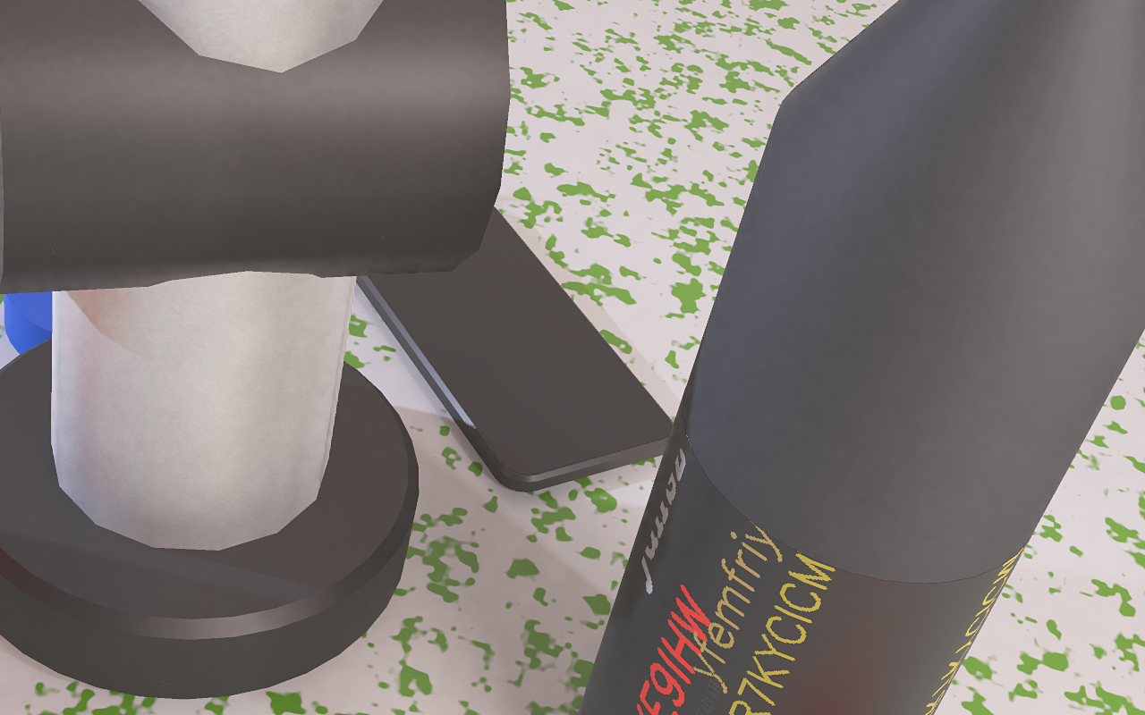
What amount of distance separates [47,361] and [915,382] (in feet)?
1.025

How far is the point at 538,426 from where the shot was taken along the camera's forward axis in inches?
23.63

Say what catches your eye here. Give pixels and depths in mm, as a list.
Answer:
- phone (520, 365): 624 mm

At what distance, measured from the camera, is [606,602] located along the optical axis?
554 mm

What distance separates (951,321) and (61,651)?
11.18 inches

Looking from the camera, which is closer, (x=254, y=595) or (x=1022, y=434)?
(x=1022, y=434)

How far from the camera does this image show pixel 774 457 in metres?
0.358

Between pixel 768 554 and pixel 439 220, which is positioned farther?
pixel 439 220

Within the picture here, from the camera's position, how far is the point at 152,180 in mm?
383

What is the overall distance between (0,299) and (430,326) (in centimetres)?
15.6

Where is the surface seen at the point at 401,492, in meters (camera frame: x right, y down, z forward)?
(-0.054, 0.042, 0.524)

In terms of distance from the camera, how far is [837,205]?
0.325 m

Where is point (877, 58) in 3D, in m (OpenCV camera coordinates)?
(0.059, -0.058, 0.327)

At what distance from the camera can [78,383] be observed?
46.3 cm

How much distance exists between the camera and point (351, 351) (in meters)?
0.623

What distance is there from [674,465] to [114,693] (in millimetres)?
196

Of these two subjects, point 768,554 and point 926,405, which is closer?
point 926,405

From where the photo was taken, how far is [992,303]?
1.037 ft
